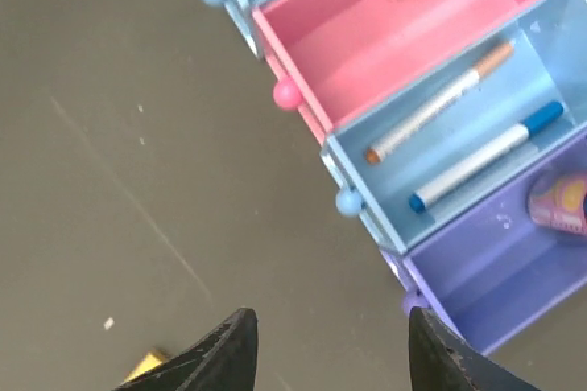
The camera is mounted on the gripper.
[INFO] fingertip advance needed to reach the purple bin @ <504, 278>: 5 in.
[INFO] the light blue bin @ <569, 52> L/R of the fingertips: Right.
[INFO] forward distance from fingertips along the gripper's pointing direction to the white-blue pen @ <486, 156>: 7 in.
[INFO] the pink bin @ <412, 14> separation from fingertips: 11 in.
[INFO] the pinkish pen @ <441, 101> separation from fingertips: 9 in.
